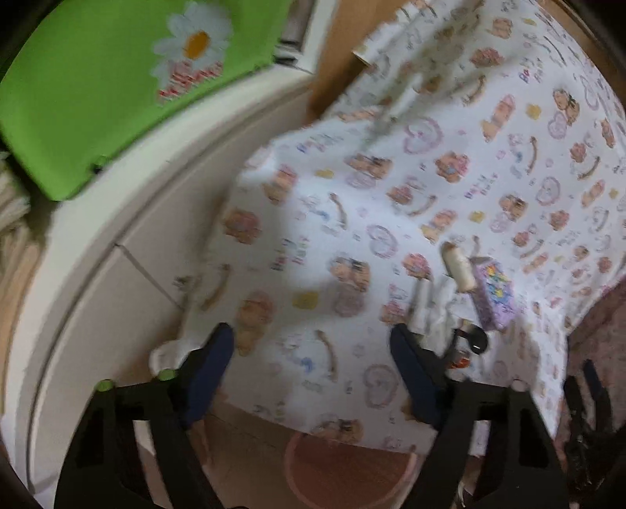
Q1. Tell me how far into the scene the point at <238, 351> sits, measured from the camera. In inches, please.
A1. It's about 6.0 inches away.

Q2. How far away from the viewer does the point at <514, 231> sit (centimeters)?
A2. It's about 19.8 centimeters away.

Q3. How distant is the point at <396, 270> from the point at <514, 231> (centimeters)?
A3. Looks like 15.7 centimeters.

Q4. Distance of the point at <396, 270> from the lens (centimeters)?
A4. Roughly 21.1 centimeters.

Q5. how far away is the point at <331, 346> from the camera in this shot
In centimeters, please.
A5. Its depth is about 16.8 centimeters.

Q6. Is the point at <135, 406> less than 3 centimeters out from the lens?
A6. No

